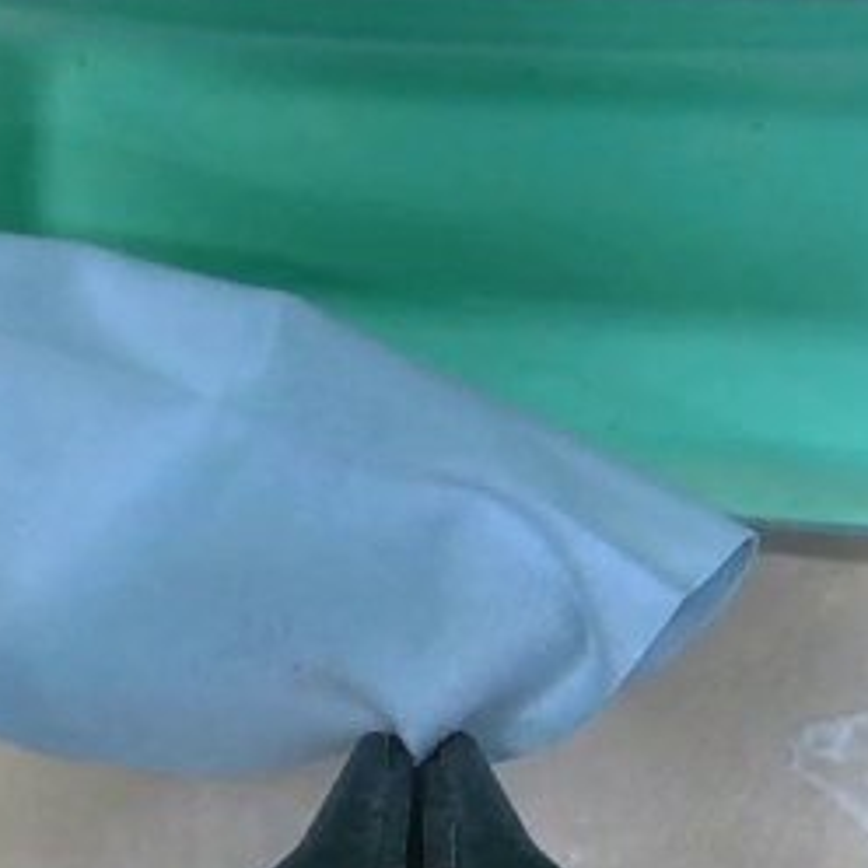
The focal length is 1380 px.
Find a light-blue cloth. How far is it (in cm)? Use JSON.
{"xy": [145, 512], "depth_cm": 15.4}
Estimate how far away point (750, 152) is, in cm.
18.9
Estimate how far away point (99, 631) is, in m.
0.16
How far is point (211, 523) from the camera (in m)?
0.15
